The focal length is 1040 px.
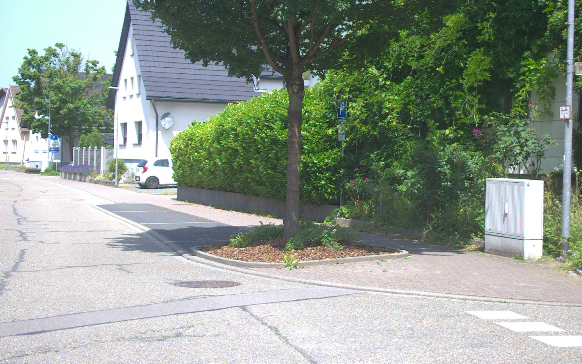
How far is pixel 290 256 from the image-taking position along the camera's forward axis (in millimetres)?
14675

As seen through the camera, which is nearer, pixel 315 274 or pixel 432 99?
pixel 315 274

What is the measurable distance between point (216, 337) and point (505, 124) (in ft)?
32.4

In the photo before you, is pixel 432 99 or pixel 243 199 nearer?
pixel 432 99

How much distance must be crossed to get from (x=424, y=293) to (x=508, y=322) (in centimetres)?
190

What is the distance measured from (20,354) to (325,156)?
15.8 meters

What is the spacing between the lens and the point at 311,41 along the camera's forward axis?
15904 mm

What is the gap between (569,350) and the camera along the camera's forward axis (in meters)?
8.66

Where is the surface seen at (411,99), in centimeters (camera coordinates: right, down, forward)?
(255, -164, 2159)

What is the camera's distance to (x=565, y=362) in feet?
26.6

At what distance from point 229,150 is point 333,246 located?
14.9 meters

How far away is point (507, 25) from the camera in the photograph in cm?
2018

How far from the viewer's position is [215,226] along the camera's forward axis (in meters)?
22.1

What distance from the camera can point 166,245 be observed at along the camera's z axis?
1774 cm

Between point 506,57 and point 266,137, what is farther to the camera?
point 266,137

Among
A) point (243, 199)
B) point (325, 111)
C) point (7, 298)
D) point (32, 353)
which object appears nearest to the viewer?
point (32, 353)

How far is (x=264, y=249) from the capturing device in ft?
50.4

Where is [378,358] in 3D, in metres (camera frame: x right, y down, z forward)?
(0.69, 1.38, 7.98)

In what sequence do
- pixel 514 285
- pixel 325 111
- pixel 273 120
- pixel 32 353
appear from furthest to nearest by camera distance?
pixel 273 120 > pixel 325 111 > pixel 514 285 > pixel 32 353

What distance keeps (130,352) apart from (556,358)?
3.38m

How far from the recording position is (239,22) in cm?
1611

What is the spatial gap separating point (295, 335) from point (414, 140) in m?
13.4

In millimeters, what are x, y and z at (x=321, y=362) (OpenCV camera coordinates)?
(246, 1371, 7809)
